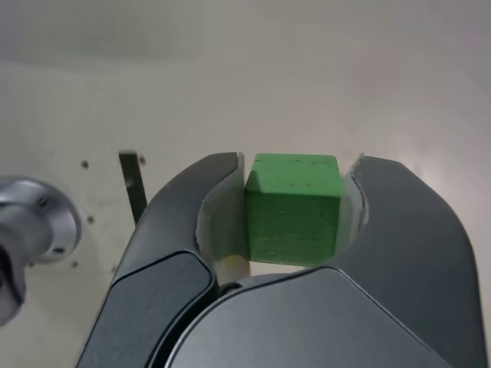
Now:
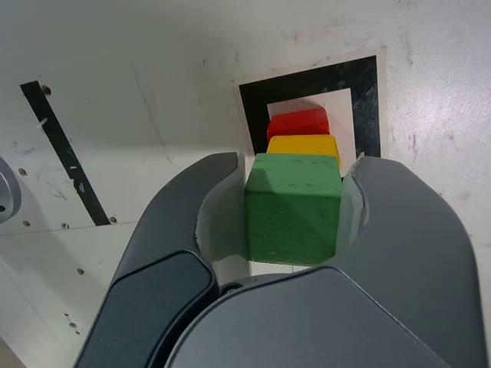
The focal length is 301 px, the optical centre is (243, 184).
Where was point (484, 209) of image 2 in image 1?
hidden
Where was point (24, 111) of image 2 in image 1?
[113, 173]
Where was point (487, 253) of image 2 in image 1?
hidden
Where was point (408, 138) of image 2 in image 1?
hidden
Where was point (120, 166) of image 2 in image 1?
hidden
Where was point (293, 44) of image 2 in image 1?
[345, 161]
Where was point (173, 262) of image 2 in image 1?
on the gripper
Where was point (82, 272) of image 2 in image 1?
hidden
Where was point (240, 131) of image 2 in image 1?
hidden
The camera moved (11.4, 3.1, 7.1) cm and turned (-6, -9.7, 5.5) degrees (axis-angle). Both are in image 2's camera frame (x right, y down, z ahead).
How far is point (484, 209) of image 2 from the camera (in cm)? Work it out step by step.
In image 1: hidden, so can't triangulate
Estimated depth ≈ 23.5 cm
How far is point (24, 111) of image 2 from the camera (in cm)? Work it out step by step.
In image 1: (113, 173)
Lens distortion: small
Corrected for the turn = (113, 173) rotated by (6, 9.7, -5.5) degrees = (167, 152)
Parallax in x = 167 - 24 = 143 px
Pixels from centre = 167 - 243 = -76 px
Depth = (focal length * move right - pixels from centre * move ahead) / parallax = (301 * 11.4 - (-76) * 7.1) / 143 = (3431.4 - (-539.6)) / 143 = 3971 / 143 = 27.8 cm
